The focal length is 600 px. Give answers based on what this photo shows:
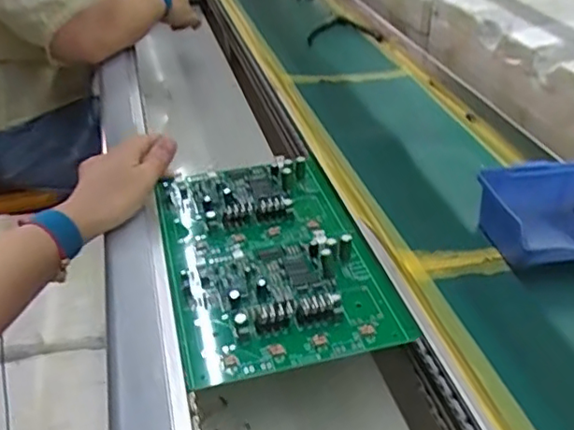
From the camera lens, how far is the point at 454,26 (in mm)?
865

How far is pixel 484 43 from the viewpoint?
0.805 metres

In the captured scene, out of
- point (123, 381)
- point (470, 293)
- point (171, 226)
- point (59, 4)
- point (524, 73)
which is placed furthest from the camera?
point (59, 4)

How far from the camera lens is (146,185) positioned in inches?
21.10

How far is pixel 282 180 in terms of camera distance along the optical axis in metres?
0.589

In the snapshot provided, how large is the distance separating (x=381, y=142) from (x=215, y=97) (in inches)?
22.51

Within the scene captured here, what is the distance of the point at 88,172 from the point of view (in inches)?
21.40

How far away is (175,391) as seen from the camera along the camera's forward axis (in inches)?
15.15

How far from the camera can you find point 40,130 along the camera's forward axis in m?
1.020

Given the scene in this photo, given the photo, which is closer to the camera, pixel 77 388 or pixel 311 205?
pixel 311 205

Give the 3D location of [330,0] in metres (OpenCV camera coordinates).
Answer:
(0.081, -0.398, 1.118)

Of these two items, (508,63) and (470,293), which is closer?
(470,293)

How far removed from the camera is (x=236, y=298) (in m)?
0.451

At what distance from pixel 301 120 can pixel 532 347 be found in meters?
0.392

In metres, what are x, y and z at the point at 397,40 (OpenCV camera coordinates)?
(0.165, -0.260, 0.899)

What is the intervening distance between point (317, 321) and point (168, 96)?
741mm

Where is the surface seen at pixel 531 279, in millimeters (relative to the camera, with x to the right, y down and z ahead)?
(192, 50, 473)

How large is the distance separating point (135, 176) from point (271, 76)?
1.074 feet

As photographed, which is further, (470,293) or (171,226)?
(171,226)

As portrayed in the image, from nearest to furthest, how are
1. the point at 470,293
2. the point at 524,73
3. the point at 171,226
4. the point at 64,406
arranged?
the point at 470,293, the point at 171,226, the point at 64,406, the point at 524,73

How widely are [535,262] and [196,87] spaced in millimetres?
811

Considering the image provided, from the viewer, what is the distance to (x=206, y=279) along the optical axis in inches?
18.76

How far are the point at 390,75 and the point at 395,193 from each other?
248 millimetres
